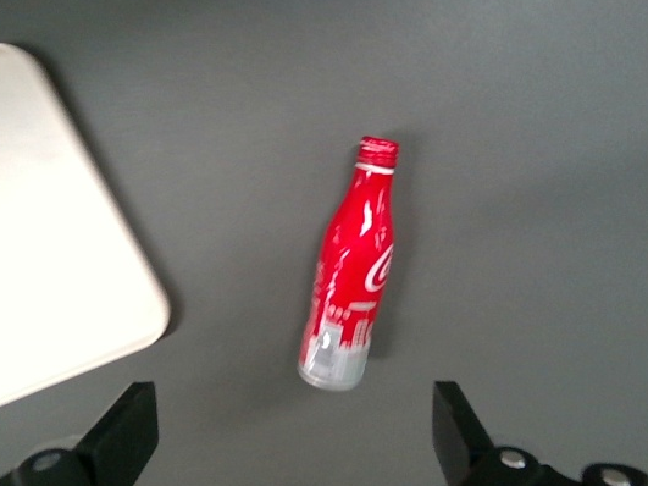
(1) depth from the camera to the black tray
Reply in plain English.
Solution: The camera can't see the black tray from here.
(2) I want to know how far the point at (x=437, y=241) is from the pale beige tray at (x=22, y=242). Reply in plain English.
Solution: Estimated: 33.9 centimetres.
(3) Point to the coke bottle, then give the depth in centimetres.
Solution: (x=350, y=271), 33.1 centimetres
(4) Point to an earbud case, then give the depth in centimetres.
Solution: I can't tell, because I don't see any earbud case.
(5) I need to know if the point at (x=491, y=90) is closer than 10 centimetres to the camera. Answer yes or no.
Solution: No.
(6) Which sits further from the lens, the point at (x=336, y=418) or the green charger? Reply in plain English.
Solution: I can't spot any green charger.
